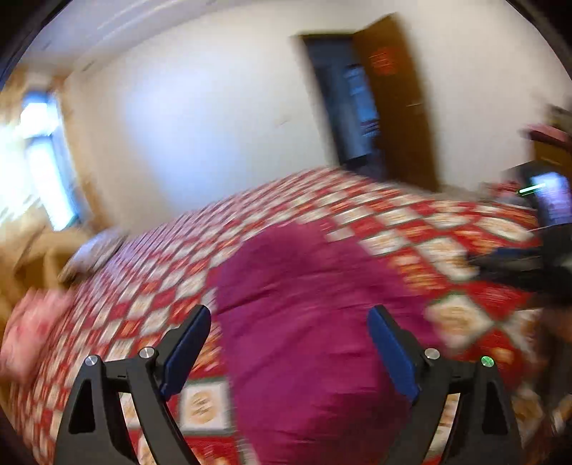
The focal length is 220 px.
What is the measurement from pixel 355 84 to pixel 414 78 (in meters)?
2.581

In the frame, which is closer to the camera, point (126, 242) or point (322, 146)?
point (126, 242)

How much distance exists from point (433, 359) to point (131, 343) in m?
0.575

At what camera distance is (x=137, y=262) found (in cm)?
85.8

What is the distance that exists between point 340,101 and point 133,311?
4.421m

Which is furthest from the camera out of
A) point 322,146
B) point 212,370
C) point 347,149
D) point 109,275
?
point 347,149

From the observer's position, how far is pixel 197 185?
6.818 feet

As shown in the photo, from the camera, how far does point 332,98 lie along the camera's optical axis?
134.62 inches

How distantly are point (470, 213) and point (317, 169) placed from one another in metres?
1.021

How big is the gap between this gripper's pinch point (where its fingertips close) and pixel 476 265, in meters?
0.377

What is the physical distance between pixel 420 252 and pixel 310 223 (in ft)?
1.150

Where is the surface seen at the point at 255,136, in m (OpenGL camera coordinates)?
(-0.329, 1.123, -2.031)

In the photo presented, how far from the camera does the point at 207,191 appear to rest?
6.975ft

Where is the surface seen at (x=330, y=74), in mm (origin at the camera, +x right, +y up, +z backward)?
(807, 3237, -3176)

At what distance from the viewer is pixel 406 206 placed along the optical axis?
57.3 centimetres

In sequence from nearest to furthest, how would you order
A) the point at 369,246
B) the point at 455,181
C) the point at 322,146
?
the point at 369,246
the point at 455,181
the point at 322,146

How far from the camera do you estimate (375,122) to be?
232.8 cm

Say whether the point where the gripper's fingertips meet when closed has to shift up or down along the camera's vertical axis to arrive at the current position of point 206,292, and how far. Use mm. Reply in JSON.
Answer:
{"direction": "down", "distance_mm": 74}

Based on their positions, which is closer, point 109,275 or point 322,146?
point 109,275

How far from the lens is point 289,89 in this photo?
1884mm

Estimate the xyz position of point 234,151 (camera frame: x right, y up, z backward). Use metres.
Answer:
(-0.545, 0.957, -2.042)

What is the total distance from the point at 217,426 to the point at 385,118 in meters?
2.858

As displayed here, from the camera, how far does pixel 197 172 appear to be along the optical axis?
6.640ft

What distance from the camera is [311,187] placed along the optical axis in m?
0.964

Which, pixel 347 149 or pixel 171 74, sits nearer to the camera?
pixel 171 74

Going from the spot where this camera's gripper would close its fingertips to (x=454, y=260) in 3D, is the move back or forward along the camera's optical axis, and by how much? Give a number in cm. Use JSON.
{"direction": "forward", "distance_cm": 19.4}

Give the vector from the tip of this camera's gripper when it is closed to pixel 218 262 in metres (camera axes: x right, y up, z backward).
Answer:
(-0.198, -0.011, -0.474)
